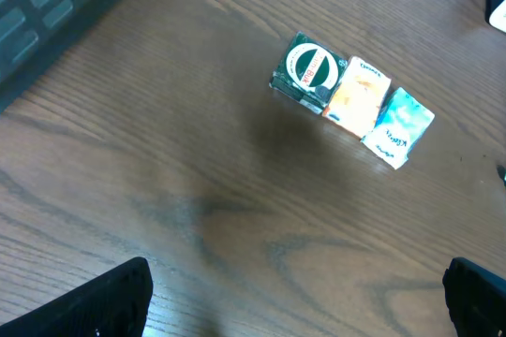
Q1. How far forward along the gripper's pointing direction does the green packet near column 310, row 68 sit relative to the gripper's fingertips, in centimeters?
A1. 25.0 cm

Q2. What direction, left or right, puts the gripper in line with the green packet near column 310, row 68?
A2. right

